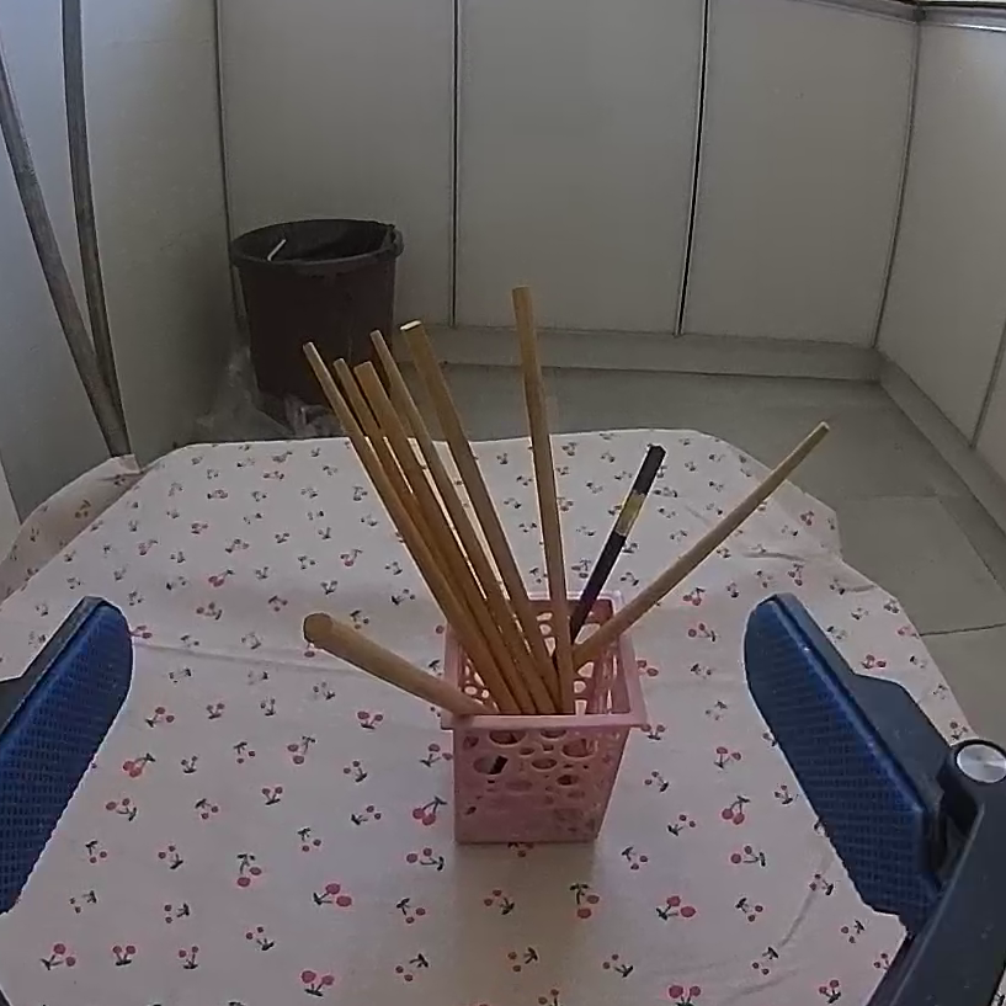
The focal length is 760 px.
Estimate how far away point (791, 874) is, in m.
0.28
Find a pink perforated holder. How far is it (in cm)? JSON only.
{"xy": [546, 730], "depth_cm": 26.2}
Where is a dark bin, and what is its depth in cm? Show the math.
Position in the image: (320, 292)
Opposite edges: (244, 324), (394, 294)
Apparent size = sqrt((394 - 244)**2 + (324 - 294)**2) = 153 px
Physical size ~ 22.2 cm
Distance = focal length * physical size / apparent size = 760 * 22.2 / 153 = 110.3 cm
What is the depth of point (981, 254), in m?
0.91
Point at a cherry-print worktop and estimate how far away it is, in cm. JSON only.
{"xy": [257, 935], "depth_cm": 25.9}
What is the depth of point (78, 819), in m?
0.30
